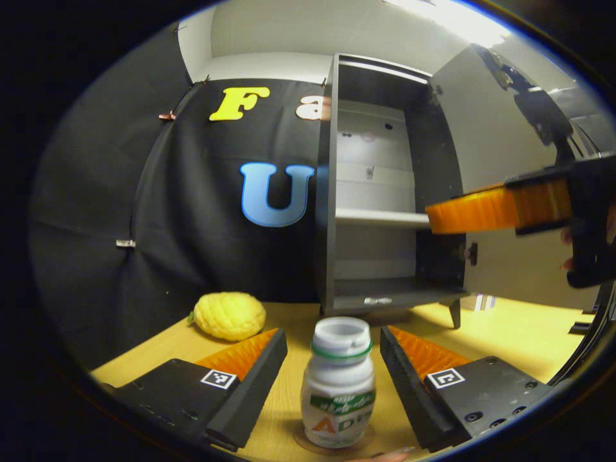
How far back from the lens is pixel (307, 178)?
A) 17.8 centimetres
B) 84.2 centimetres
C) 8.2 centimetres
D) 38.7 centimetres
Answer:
B) 84.2 centimetres
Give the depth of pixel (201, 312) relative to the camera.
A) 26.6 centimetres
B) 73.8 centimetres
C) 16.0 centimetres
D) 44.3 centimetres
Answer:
D) 44.3 centimetres
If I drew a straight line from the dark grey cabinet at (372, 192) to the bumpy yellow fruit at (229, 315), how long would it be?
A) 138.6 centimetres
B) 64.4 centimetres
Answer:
B) 64.4 centimetres
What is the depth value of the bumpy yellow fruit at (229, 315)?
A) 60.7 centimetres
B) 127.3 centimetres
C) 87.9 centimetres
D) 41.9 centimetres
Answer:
D) 41.9 centimetres
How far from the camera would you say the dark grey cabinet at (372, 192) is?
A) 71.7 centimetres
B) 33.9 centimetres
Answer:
A) 71.7 centimetres
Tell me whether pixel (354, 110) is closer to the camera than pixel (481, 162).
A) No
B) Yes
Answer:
A) No
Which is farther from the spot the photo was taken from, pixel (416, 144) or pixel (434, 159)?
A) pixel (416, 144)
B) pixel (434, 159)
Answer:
A) pixel (416, 144)
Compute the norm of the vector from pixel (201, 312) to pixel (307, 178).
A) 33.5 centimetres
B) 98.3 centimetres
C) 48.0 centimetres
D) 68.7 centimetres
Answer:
D) 68.7 centimetres
